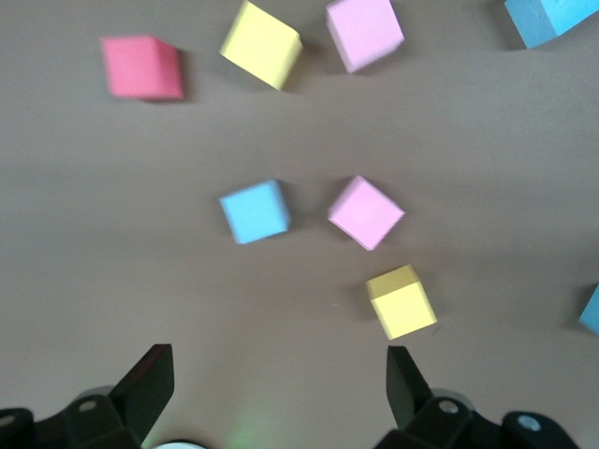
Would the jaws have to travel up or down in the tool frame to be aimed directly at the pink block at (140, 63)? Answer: up
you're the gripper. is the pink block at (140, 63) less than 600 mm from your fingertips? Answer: yes
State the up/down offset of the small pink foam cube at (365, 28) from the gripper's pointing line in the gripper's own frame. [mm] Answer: 254 up
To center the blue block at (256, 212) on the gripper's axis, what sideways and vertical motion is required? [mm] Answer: 45 left; 57 up
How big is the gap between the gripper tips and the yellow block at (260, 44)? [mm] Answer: 345
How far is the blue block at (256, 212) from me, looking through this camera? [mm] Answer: 437
